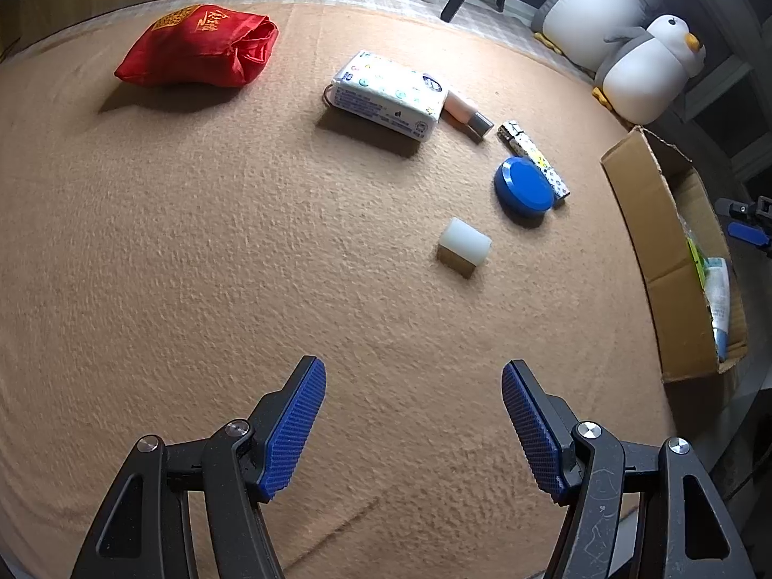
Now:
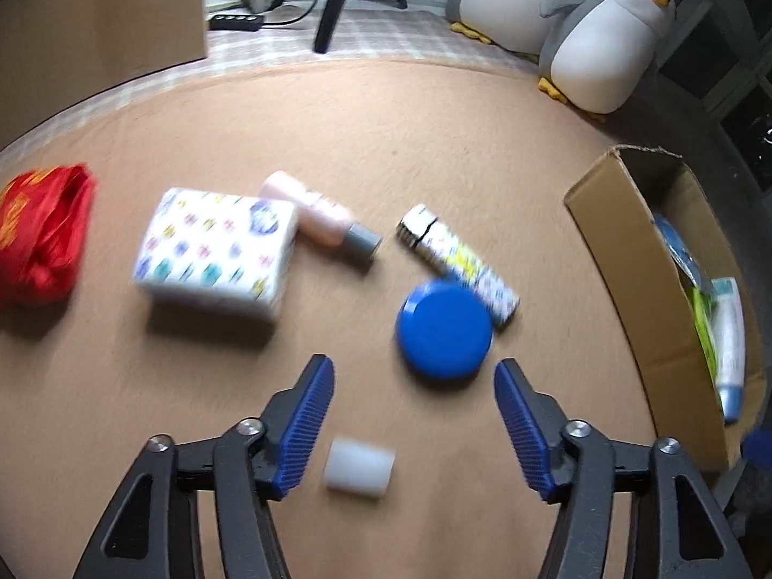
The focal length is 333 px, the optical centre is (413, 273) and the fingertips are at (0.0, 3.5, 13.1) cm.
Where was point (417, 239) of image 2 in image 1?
[511, 136]
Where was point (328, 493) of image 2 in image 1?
[438, 260]
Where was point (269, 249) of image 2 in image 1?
[437, 97]
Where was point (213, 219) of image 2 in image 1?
[398, 72]
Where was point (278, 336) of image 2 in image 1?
[419, 156]
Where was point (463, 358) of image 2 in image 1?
[535, 203]
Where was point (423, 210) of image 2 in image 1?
[515, 124]
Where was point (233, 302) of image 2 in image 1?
[405, 117]
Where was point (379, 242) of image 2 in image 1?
[490, 127]
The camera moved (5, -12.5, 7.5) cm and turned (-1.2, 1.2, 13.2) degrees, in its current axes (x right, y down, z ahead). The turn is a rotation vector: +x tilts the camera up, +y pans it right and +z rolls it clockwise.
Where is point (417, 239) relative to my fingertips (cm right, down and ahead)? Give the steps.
Same point in image 1: (511, 136)
Lens distortion: too large to triangulate
Depth ≈ 19.6 cm
Right of the camera = (x − centre x) × depth ÷ focal length = (417 − 413) × 19.6 ÷ 333 = 0.2 cm
Down from the camera = (y − centre y) × depth ÷ focal length = (239 − 273) × 19.6 ÷ 333 = -2.0 cm
From the fingertips = (right, down, depth) − fingertips = (0.2, -2.0, 19.6) − (0.0, 3.5, 13.1) = (0.2, -5.5, 6.5) cm
Between the fingers? no
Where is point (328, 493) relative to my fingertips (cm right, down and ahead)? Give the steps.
Same point in image 1: (438, 260)
Lens distortion: too large to triangulate
Depth ≈ 13.6 cm
Right of the camera ≈ -4.2 cm
Down from the camera ≈ 11.0 cm
From the fingertips = (right, down, depth) − fingertips = (-4.2, 11.0, 13.6) − (0.0, 3.5, 13.1) = (-4.2, 7.5, 0.5) cm
Between the fingers? no
